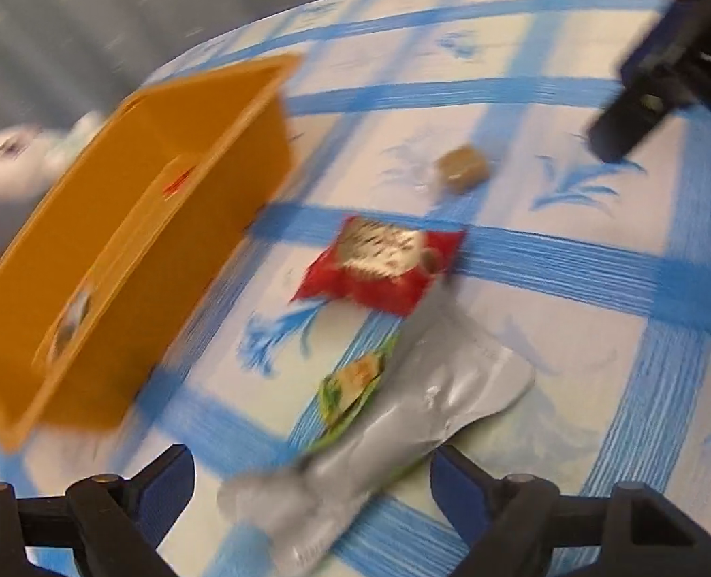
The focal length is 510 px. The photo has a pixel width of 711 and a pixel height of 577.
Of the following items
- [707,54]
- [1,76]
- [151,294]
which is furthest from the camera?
[1,76]

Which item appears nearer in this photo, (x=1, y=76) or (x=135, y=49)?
(x=1, y=76)

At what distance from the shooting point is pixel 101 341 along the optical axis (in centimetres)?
22.4

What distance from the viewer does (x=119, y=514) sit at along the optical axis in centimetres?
7.7

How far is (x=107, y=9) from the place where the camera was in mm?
703

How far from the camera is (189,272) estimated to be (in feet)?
0.875

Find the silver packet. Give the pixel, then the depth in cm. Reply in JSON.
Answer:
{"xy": [396, 418], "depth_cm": 15.6}

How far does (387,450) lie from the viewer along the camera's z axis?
0.504ft

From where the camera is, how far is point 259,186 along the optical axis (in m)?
0.297

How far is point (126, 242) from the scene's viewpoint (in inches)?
14.68

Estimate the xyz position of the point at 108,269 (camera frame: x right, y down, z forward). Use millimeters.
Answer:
(-191, -18, 362)

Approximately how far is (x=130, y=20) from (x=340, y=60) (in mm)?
584

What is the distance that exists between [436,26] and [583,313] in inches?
11.10

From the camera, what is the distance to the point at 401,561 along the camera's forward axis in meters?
0.144

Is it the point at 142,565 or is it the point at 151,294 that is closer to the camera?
the point at 142,565

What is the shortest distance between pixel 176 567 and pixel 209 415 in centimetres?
7.2

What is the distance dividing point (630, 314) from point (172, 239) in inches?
8.29

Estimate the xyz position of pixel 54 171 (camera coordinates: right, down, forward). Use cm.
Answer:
(-30.6, -12.8, 45.0)
